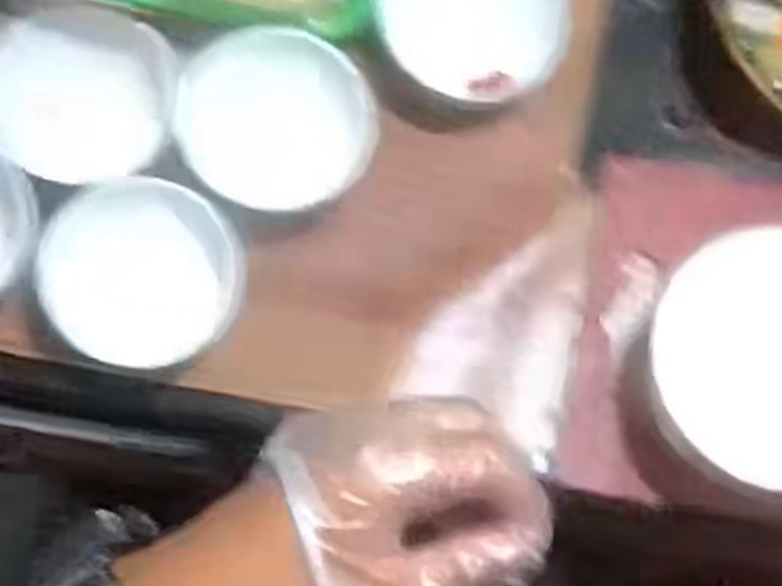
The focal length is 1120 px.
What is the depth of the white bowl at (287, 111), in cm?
58.2
